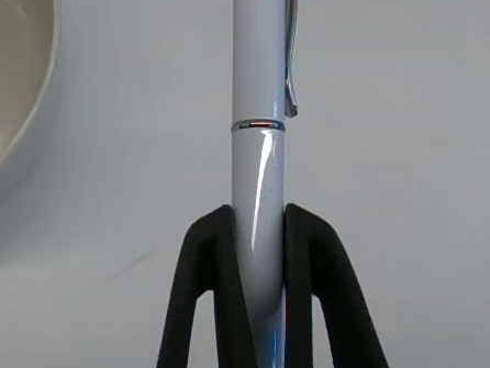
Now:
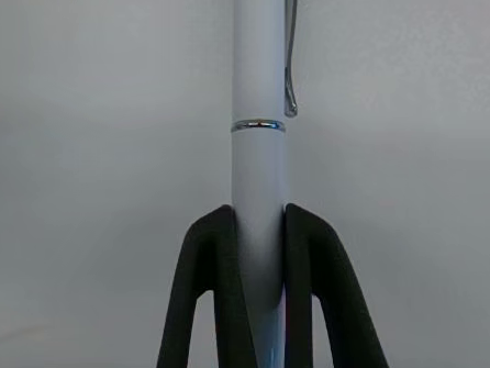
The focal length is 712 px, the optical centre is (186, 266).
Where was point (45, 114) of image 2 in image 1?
[123, 145]
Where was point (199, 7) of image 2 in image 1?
[211, 62]
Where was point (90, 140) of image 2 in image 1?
[157, 156]
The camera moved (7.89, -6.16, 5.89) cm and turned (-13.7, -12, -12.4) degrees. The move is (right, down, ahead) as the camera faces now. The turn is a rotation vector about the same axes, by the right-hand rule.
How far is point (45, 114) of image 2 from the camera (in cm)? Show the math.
Same point in image 1: (123, 145)
Lens distortion: small
Without the rotation = (123, 145) rotated by (13.7, 12, 12.4) degrees = (323, -37)
Shift in x = 323 - 45 = 278 px
Pixels from centre = 323 - 186 = 137 px
Depth = (focal length * move right - pixels from centre * move ahead) / shift = (712 * 7.89 - 137 * 5.89) / 278 = (5617.68 - 806.93) / 278 = 4810.75 / 278 = 17.3 cm
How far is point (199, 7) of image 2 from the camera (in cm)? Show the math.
Same point in image 1: (211, 62)
Lens distortion: small
Without the rotation = (211, 62) rotated by (13.7, 12, 12.4) degrees = (445, -122)
Shift in x = 445 - 199 = 246 px
Pixels from centre = 445 - 186 = 259 px
Depth = (focal length * move right - pixels from centre * move ahead) / shift = (712 * 7.89 - 259 * 5.89) / 246 = (5617.68 - 1525.51) / 246 = 4092.17 / 246 = 16.6 cm
